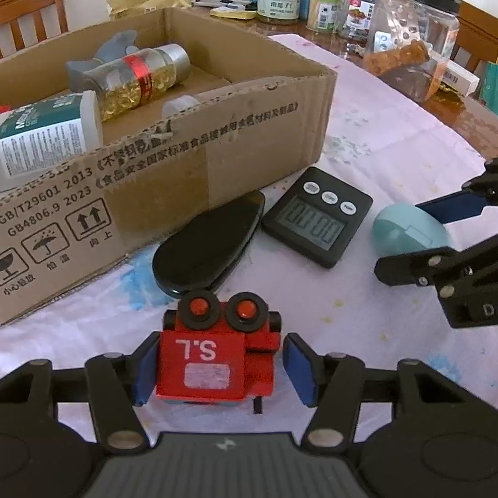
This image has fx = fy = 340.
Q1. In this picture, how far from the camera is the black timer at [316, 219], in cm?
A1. 20.2 cm.

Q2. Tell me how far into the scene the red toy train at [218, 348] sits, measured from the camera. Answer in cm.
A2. 13.0 cm.

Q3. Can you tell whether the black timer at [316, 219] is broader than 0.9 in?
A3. Yes.

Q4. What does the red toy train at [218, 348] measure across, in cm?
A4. 4.7 cm.

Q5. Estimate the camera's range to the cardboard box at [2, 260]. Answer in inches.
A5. 5.2 in.

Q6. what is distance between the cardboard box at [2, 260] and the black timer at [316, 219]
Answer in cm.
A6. 17.5 cm.

